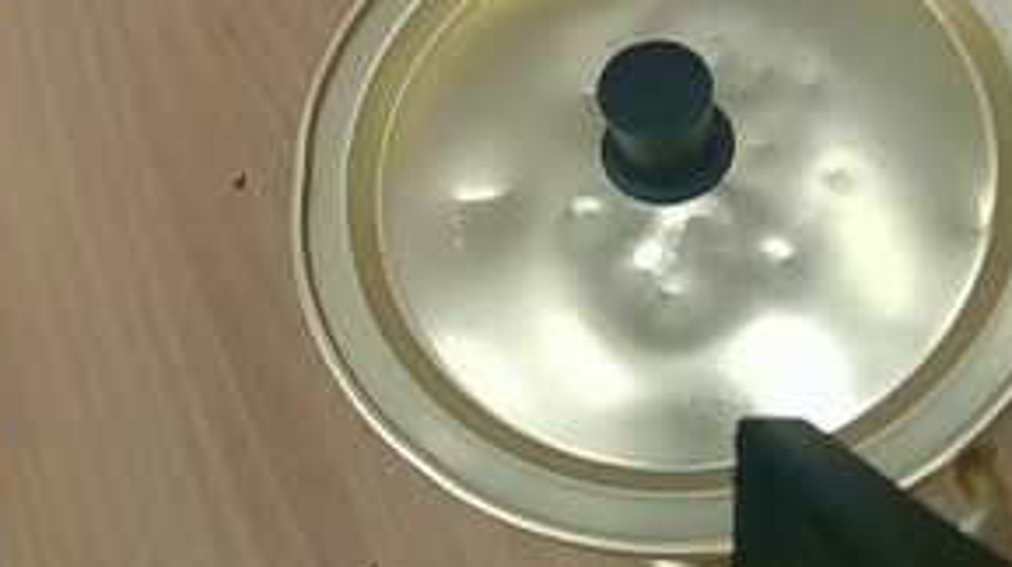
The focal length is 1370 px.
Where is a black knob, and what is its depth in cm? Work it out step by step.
Position in the image: (670, 141)
Edge pixels: (657, 45), (674, 201)
Apparent span = sqrt((674 - 657)^2 + (201 - 45)^2) = 157 px
Real span ≈ 3.3 cm
Depth = focal length * real span / apparent span = 1370 * 3.3 / 157 = 28.8 cm
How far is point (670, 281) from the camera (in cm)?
27.8
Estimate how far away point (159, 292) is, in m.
0.391
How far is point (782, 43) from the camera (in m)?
0.298
